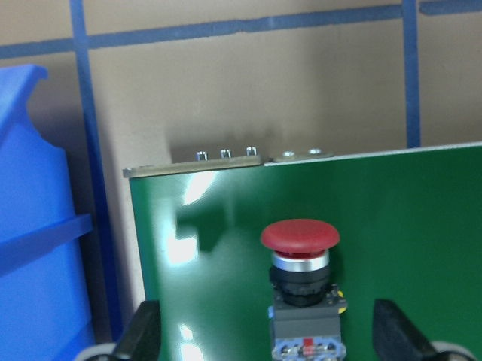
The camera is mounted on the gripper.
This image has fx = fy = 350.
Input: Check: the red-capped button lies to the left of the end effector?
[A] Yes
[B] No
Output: [B]
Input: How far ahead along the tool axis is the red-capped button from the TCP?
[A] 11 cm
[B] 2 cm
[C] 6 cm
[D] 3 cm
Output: [D]
